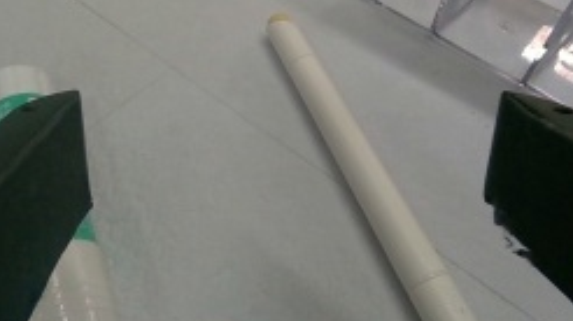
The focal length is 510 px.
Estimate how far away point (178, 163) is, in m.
0.177
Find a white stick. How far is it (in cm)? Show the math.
Pixel: (364, 189)
Endpoints: (361, 208), (395, 188)
Apparent size = sqrt((395 - 361)**2 + (208 - 188)**2) = 39 px
True size ~ 1.2 cm
Depth = focal length * true size / apparent size = 510 * 1.2 / 39 = 15.7 cm
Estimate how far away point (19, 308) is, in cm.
7.0
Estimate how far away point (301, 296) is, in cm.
14.8
